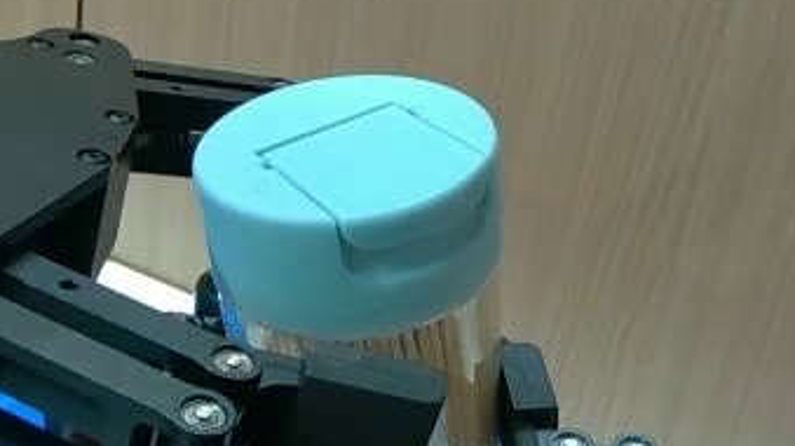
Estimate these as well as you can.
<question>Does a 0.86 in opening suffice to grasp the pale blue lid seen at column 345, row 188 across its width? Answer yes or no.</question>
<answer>No</answer>
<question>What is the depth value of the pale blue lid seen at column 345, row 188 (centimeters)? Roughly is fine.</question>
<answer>12 cm</answer>
